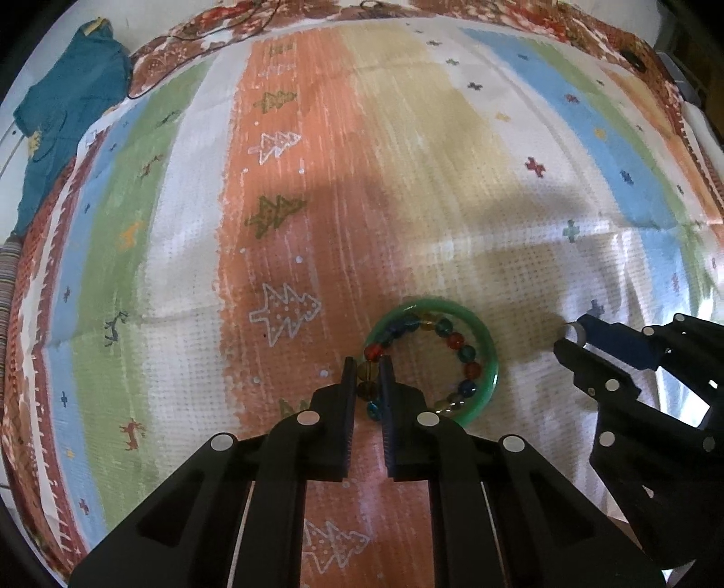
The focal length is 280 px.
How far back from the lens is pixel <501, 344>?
about 13.7 cm
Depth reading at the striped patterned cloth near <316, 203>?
about 16.5 cm
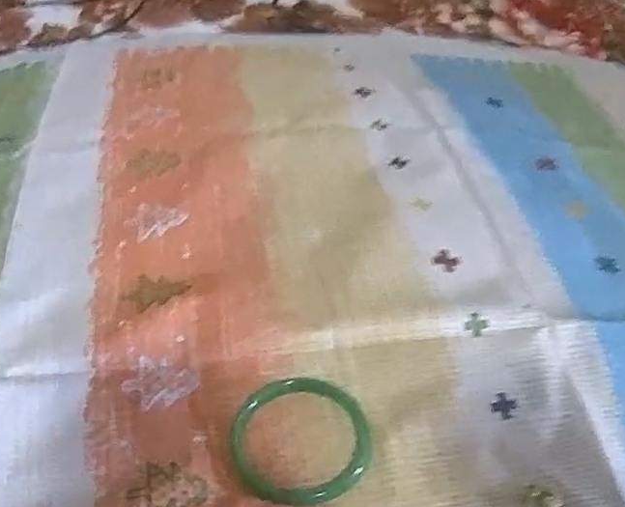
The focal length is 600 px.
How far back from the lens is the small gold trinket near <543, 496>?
about 28.1 cm
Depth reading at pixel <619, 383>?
about 33.8 cm
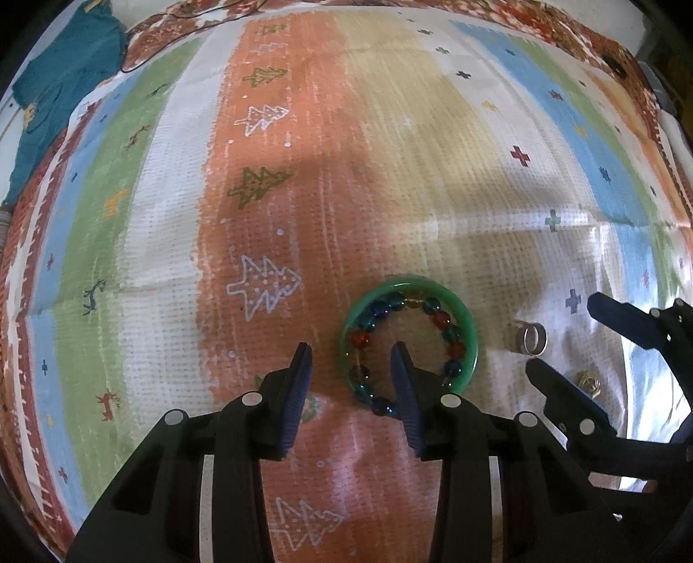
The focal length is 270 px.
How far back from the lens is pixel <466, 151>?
about 15.5 cm
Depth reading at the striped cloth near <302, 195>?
about 14.8 cm
